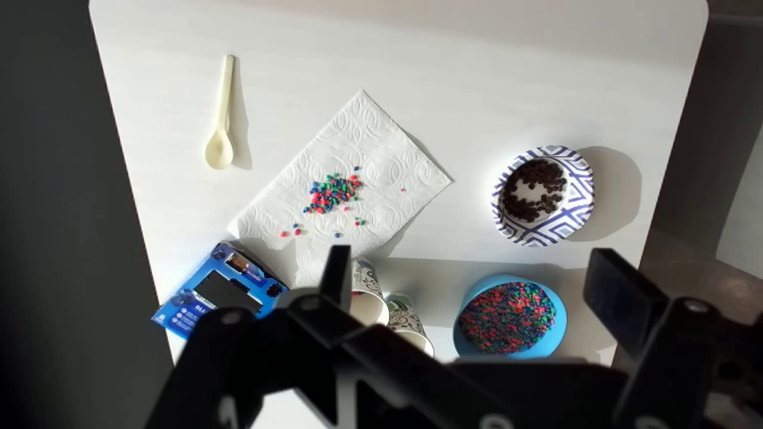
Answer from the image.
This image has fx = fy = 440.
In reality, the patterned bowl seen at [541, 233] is 15 cm wide.
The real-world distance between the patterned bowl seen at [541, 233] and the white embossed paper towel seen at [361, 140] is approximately 30 cm.
